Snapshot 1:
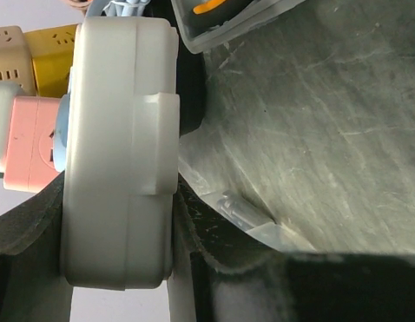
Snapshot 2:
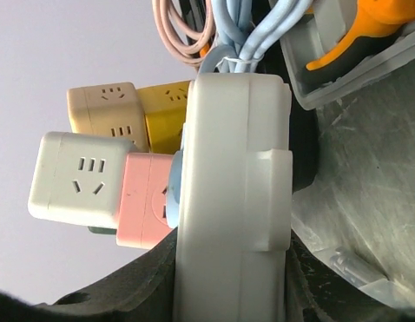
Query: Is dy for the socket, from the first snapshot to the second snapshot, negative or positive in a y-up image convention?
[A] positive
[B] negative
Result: B
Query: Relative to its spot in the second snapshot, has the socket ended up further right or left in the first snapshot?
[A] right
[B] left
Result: B
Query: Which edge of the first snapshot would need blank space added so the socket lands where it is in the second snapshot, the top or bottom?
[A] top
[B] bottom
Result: A
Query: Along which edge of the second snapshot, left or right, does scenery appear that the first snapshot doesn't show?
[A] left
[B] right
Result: A
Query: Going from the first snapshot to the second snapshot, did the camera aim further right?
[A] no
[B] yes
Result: A
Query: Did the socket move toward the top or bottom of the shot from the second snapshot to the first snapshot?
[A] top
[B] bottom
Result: A
